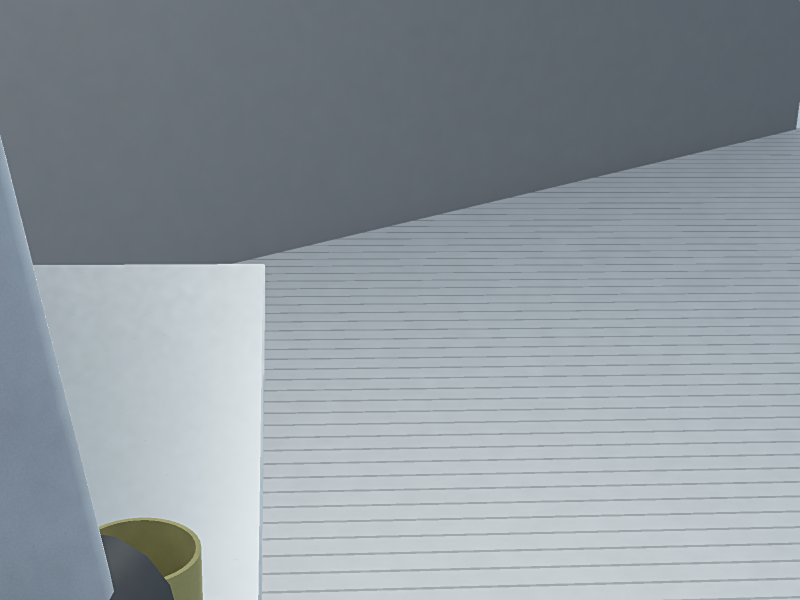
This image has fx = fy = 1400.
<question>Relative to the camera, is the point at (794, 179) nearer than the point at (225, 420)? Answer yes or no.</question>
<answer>No.</answer>
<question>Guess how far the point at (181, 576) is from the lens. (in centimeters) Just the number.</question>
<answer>78.1</answer>
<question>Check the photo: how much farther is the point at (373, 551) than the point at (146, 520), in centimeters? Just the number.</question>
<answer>164.7</answer>
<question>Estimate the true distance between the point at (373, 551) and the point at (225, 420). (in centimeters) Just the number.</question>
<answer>137.9</answer>
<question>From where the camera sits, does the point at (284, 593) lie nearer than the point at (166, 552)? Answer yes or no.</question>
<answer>No.</answer>
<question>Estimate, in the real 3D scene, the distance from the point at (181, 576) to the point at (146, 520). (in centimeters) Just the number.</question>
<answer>6.3</answer>
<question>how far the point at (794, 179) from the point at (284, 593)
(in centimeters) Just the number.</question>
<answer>298.1</answer>
